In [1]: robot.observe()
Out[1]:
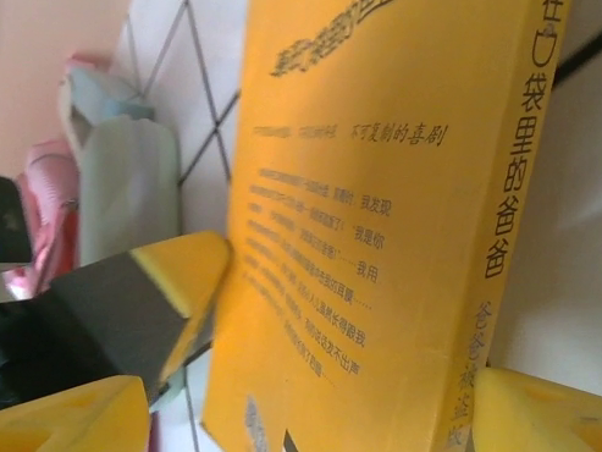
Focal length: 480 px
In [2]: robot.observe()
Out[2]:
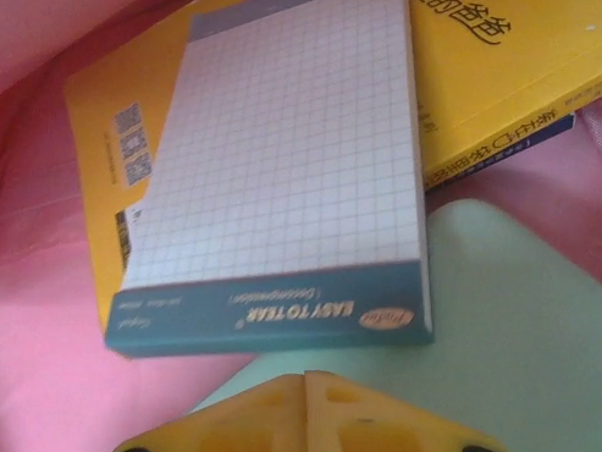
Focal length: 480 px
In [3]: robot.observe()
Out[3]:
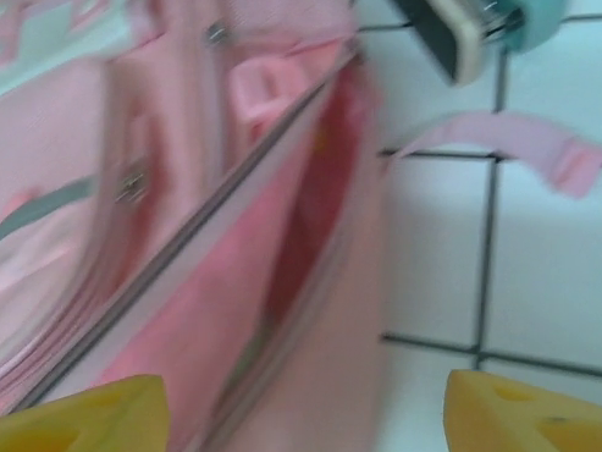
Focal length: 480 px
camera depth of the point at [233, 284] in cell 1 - 8 inches
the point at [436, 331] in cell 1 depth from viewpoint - 4 inches
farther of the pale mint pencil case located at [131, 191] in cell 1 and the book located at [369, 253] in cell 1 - the pale mint pencil case
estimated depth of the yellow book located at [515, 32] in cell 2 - 6 inches
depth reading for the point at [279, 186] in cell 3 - 6 inches
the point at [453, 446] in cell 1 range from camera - 4 inches
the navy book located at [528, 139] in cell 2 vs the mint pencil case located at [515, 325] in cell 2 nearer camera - the mint pencil case
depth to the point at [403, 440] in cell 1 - 4 inches
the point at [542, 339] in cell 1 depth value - 4 inches
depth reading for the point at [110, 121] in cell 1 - 11 inches
